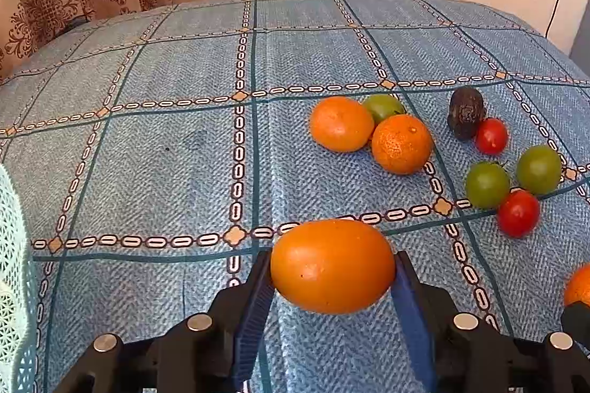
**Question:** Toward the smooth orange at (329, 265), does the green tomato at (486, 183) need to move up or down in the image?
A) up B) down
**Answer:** B

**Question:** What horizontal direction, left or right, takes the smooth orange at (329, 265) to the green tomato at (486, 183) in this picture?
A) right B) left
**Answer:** A

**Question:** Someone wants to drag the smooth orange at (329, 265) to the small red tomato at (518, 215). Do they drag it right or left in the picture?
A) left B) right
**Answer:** B

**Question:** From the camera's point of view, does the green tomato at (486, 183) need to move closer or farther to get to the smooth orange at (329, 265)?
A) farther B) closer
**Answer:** B

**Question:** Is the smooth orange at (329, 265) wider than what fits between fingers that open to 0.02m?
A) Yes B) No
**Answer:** A

